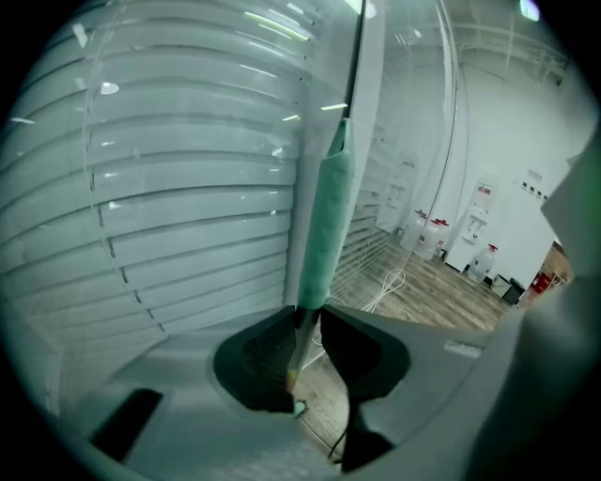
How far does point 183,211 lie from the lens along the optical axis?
7.8cm

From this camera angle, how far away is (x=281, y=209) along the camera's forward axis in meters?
0.13

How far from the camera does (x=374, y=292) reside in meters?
0.84

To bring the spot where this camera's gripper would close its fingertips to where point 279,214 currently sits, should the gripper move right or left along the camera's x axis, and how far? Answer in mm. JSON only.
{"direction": "left", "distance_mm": 32}

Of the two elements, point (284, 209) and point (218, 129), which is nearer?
point (218, 129)

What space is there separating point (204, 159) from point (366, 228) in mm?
271

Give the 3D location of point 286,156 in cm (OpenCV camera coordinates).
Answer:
(-1.5, -6.7, 10.9)

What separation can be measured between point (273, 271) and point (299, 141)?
0.452 ft

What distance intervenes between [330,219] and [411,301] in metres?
1.27

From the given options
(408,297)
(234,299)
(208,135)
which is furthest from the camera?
(408,297)

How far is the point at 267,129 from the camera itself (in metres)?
0.09

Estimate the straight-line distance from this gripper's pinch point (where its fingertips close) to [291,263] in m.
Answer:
0.07

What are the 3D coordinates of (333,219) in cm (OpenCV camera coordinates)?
(1.7, -1.0, 8.1)

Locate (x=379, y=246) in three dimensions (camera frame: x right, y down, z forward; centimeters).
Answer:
(22.7, 2.9, 39.8)

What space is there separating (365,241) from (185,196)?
1.019 ft

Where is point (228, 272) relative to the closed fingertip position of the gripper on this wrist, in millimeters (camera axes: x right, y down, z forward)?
(-80, -19, 13)

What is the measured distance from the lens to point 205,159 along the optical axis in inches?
2.89

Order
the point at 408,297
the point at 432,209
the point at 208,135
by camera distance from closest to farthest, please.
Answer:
the point at 208,135, the point at 408,297, the point at 432,209

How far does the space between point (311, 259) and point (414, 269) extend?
5.786ft

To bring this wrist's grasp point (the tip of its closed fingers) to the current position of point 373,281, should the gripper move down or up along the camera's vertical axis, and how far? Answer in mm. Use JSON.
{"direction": "down", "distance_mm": 163}

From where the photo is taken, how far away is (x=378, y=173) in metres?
0.20

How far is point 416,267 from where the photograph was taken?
135.8 cm

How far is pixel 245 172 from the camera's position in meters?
0.10

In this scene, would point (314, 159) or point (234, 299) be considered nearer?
point (314, 159)

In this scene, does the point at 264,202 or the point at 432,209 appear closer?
the point at 264,202

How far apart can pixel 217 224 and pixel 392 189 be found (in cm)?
31.9

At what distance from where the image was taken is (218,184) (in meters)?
0.09
